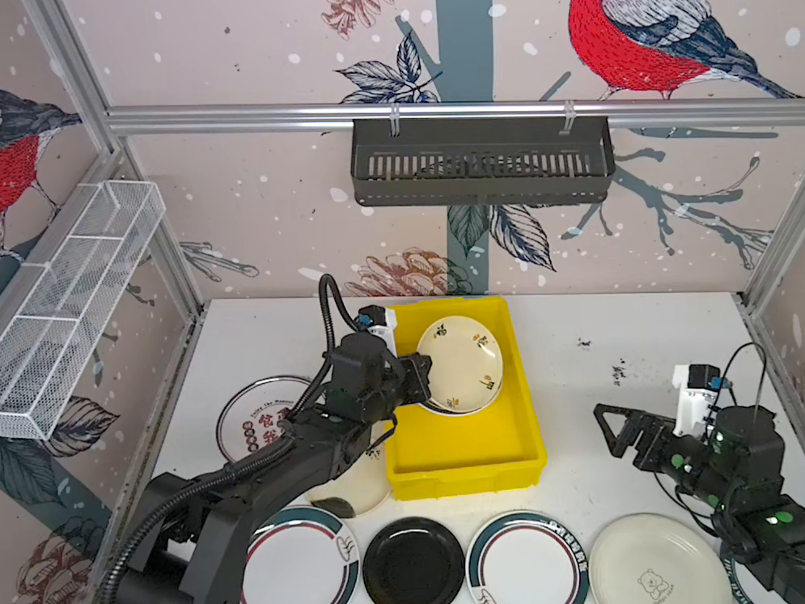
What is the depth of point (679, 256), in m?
1.223
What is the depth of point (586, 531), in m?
0.913
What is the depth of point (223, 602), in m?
0.482
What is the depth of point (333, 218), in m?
1.143
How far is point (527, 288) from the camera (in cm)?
127.9
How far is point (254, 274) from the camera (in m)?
1.247
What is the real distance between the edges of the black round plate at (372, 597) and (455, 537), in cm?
14.6
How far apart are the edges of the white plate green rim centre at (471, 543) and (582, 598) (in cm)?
17.5
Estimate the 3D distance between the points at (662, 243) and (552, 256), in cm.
22.3
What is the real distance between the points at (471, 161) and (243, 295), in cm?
58.0
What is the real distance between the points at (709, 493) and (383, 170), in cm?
68.0
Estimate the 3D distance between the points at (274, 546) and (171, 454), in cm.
27.5
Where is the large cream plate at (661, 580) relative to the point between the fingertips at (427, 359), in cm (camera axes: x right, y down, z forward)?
34.4, 32.2, -5.1
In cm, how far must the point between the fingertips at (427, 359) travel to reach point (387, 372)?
11.8
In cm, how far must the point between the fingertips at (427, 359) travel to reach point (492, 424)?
20.2
